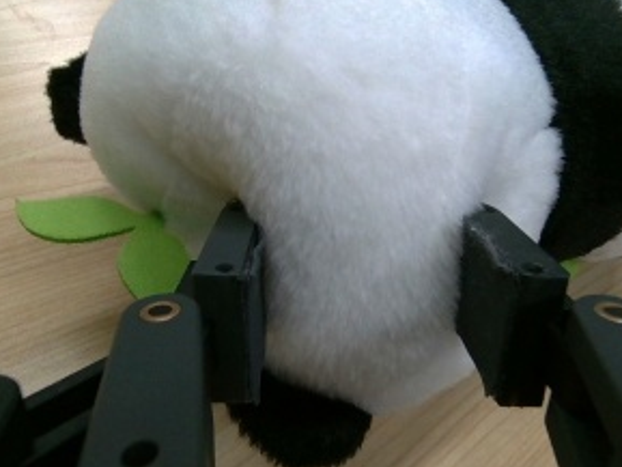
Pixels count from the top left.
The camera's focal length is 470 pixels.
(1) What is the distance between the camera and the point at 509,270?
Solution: ~71 mm
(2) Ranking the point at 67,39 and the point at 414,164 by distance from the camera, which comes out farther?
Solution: the point at 67,39
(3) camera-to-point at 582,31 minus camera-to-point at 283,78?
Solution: ~21 mm
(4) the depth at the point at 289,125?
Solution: ~82 mm
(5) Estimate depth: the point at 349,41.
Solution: ~92 mm
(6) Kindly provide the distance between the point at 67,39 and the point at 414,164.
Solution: ~214 mm
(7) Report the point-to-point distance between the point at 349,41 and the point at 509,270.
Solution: ~54 mm
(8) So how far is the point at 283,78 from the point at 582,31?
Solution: ~73 mm
